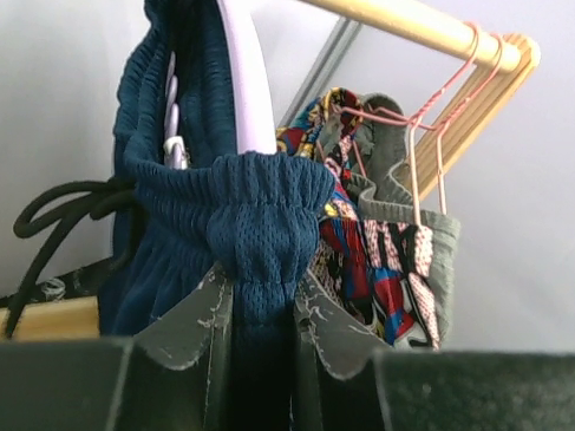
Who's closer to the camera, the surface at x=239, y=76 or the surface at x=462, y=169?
the surface at x=239, y=76
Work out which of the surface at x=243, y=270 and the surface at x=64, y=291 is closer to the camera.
the surface at x=243, y=270
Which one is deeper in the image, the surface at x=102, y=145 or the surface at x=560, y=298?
the surface at x=560, y=298
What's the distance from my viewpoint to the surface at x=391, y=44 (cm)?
around 72.5 cm
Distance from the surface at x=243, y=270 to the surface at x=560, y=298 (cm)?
around 69.0 cm
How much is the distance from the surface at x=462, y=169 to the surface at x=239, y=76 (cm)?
around 63.0 cm
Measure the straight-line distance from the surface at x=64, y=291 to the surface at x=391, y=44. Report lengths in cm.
around 63.2 cm
